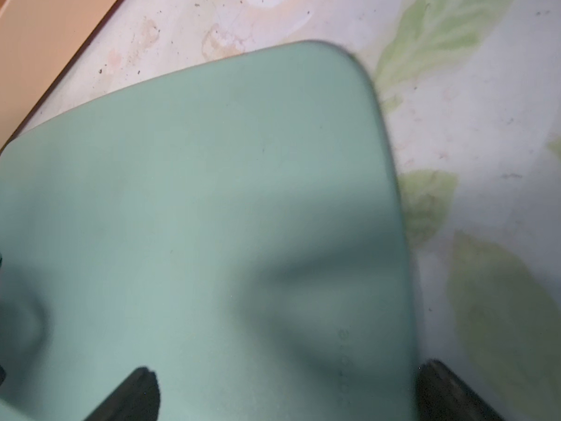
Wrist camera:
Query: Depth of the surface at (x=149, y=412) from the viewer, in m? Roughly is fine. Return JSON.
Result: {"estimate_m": 0.09}
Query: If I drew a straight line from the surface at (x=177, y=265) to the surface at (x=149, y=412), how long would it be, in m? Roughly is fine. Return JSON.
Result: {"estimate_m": 0.07}
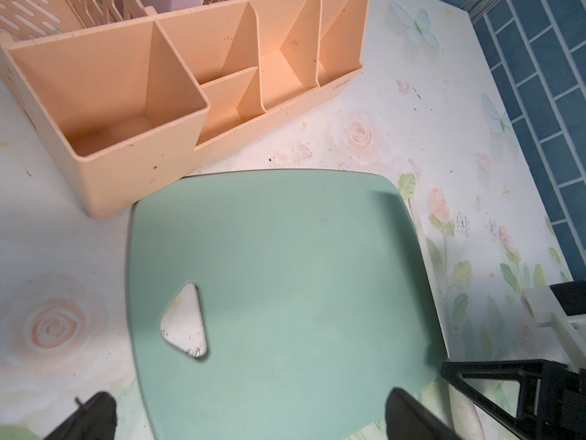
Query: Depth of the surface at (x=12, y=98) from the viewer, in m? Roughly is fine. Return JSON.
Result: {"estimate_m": 0.19}
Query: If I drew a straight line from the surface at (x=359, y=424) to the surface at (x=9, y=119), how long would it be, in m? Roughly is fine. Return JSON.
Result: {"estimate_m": 0.39}
